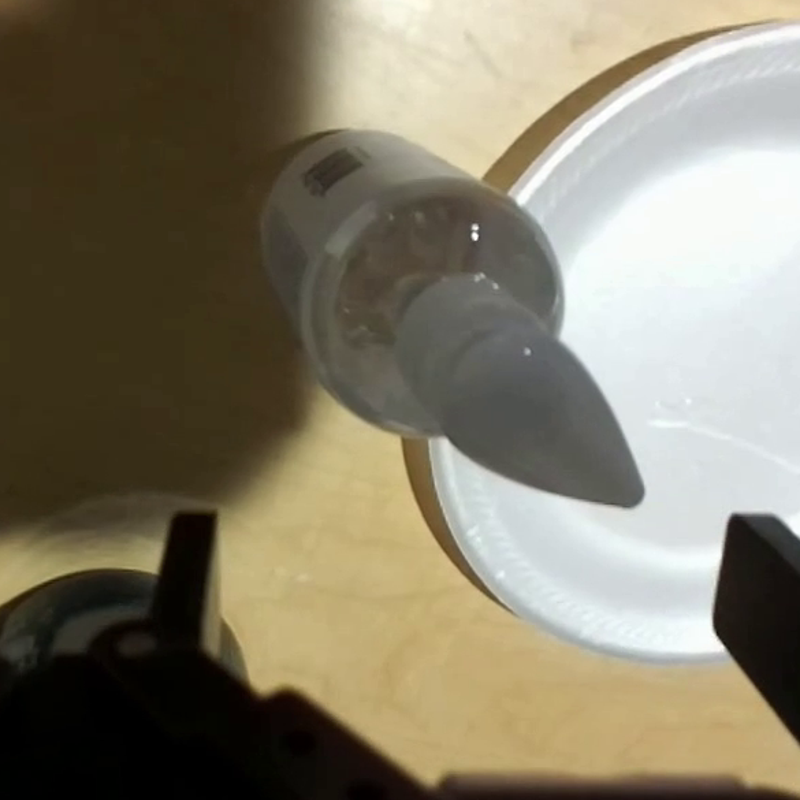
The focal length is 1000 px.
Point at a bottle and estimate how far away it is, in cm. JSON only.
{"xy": [409, 259], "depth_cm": 20.3}
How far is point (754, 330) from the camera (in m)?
0.33
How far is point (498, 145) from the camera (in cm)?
30.0
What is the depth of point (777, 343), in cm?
33.7
